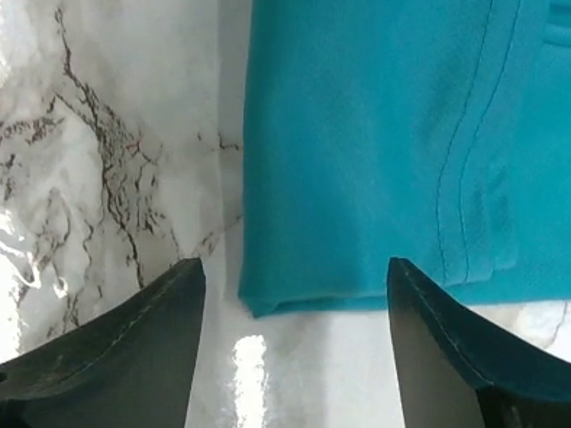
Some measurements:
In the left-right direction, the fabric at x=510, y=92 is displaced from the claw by 0.068 m to the right.
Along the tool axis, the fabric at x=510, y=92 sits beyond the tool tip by 0.059 m.
